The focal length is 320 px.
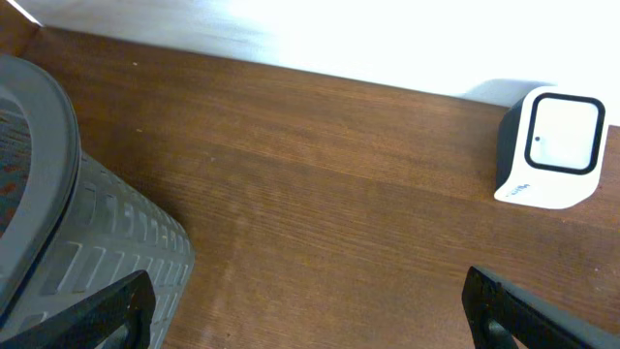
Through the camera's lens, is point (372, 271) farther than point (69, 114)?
Yes

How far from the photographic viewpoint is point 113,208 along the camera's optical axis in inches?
8.45

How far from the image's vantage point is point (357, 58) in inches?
17.34

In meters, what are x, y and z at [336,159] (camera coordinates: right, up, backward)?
(0.035, 0.022, -0.438)

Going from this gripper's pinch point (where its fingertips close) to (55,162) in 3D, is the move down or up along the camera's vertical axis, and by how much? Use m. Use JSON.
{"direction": "up", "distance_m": 0.040}

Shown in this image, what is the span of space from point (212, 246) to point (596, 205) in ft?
1.616

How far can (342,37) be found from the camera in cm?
41.3

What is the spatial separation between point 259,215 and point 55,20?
1.690ft

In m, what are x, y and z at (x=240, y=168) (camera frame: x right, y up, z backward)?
(-0.099, 0.010, -0.442)

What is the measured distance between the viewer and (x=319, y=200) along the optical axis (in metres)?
0.419

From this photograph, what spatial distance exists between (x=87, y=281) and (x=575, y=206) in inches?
20.37

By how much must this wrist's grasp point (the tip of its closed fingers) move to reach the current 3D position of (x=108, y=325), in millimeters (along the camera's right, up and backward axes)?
(-47, -2, 21)

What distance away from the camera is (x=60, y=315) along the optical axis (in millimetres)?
66

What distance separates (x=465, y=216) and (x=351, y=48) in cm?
26.8

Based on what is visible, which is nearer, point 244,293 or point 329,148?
point 244,293

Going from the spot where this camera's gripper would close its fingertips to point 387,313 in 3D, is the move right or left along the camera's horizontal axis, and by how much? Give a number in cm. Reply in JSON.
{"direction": "right", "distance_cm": 8.9}

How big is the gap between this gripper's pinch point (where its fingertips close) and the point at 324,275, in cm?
30.5

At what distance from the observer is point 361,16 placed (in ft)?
1.233

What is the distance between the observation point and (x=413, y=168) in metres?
0.426

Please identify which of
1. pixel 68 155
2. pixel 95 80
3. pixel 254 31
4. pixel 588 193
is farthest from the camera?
pixel 95 80

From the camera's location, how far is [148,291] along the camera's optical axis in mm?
93

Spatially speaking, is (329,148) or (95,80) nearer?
(329,148)

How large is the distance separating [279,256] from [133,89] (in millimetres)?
359

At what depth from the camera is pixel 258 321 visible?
0.373 meters

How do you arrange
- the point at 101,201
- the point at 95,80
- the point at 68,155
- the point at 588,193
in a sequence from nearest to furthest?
the point at 68,155 → the point at 101,201 → the point at 588,193 → the point at 95,80

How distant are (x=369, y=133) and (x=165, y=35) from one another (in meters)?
0.364

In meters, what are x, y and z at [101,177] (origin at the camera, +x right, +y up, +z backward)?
(-0.141, -0.002, -0.210)
